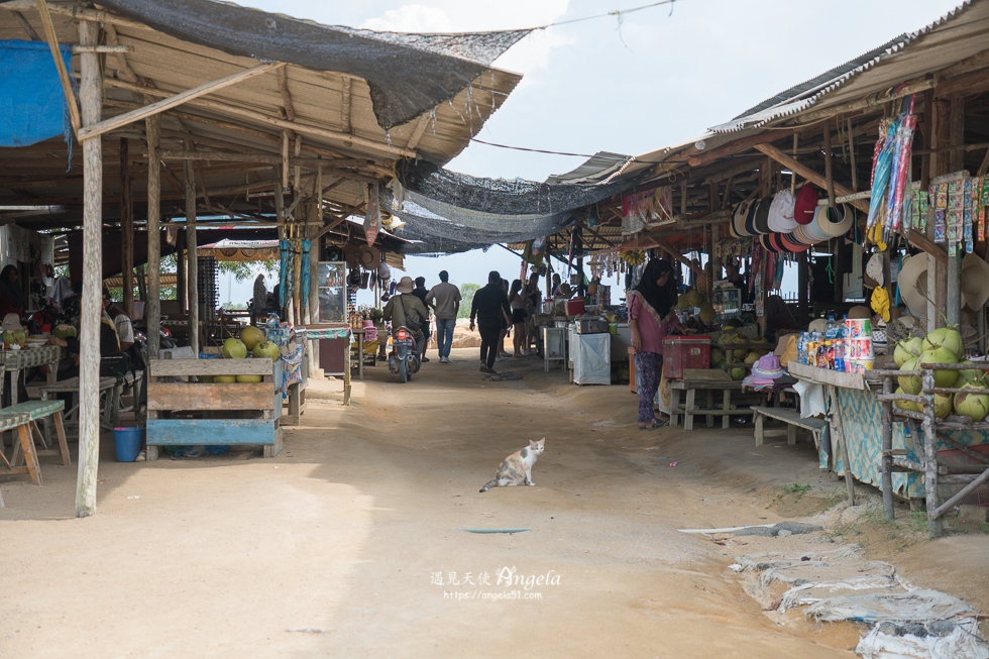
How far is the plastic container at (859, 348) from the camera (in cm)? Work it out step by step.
Endpoints: (845, 348), (873, 348)
True span ≈ 19.6 cm
Apparent span = 873 − 845 = 28 px
Focal length ≈ 780 px
Depth = focal length × true span ÷ apparent span = 780 × 19.6 ÷ 28 = 546.0 cm
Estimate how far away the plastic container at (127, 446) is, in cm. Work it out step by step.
Endpoints: (128, 426), (128, 461)
True span ≈ 31.0 cm
Apparent span = 461 − 426 = 35 px
Depth = focal length × true span ÷ apparent span = 780 × 31.0 ÷ 35 = 690.9 cm
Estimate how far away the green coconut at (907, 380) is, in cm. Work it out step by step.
Endpoints: (911, 356), (917, 395)
True span ≈ 24.0 cm
Apparent span = √((917 − 911)² + (395 − 356)²) = 39 px
Depth = focal length × true span ÷ apparent span = 780 × 24.0 ÷ 39 = 480.0 cm
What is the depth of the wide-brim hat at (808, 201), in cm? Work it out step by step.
Endpoints: (809, 182), (801, 224)
True span ≈ 41.3 cm
Apparent span = √((809 − 801)² + (224 − 182)²) = 43 px
Depth = focal length × true span ÷ apparent span = 780 × 41.3 ÷ 43 = 749.2 cm
